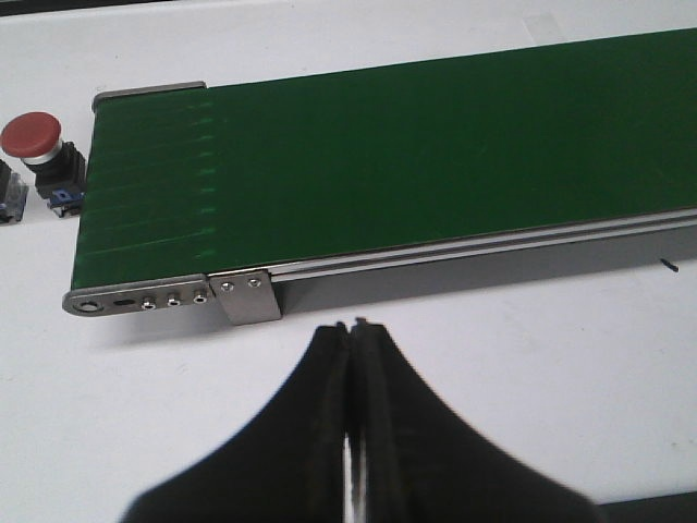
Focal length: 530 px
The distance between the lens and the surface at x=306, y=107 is 36.9 cm.
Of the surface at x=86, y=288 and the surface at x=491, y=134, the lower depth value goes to the surface at x=86, y=288.
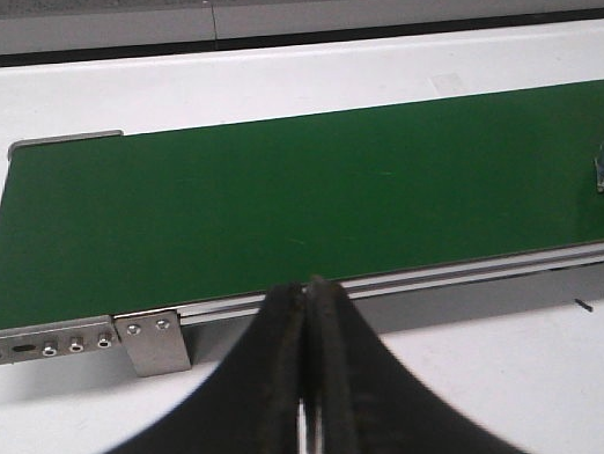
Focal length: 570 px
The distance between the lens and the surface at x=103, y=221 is 36.0 cm.
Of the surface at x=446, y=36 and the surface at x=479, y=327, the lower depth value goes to the surface at x=479, y=327.
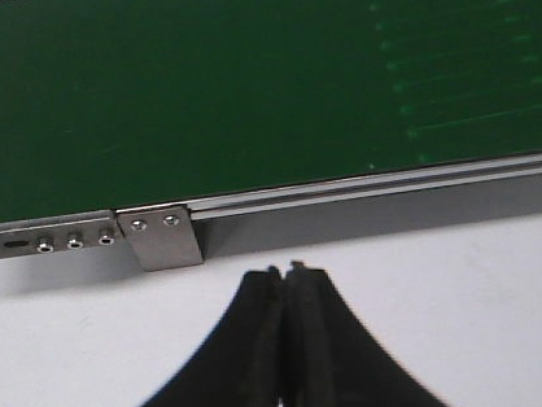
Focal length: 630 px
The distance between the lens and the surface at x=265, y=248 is 37.3 cm.
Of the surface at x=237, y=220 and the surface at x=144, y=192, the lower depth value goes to the surface at x=144, y=192.
